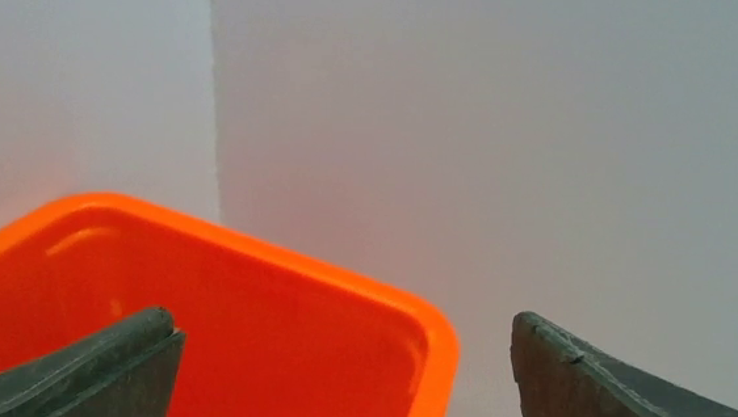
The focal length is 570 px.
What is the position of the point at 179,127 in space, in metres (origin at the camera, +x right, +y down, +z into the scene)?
(-0.168, -0.071, 0.508)

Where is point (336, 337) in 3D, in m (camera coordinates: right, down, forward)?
(-0.022, 0.089, 0.385)

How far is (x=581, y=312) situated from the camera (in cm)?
49.7

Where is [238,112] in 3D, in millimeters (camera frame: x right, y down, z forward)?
(-124, -91, 547)

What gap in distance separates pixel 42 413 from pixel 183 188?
0.476 meters

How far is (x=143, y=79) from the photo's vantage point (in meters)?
0.449

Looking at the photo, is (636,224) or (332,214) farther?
(332,214)

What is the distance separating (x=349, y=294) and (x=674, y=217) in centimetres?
25.0

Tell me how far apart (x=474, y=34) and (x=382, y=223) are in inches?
7.68

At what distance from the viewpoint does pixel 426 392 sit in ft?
0.991

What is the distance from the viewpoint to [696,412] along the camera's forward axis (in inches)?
3.12

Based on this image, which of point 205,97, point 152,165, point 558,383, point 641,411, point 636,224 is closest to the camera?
point 641,411

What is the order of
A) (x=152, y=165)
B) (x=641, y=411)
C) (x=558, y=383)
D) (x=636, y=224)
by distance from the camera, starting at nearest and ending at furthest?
(x=641, y=411), (x=558, y=383), (x=636, y=224), (x=152, y=165)

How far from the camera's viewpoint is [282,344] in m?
0.402

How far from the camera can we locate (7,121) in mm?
350

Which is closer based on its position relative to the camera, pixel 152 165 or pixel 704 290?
pixel 704 290

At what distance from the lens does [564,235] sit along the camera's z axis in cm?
47.0

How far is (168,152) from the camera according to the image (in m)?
0.503

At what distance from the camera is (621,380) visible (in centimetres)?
9.3

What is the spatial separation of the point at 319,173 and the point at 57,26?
0.816ft

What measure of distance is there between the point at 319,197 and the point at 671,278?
315 millimetres

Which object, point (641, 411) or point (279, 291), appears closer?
point (641, 411)

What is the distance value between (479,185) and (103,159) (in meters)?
0.299
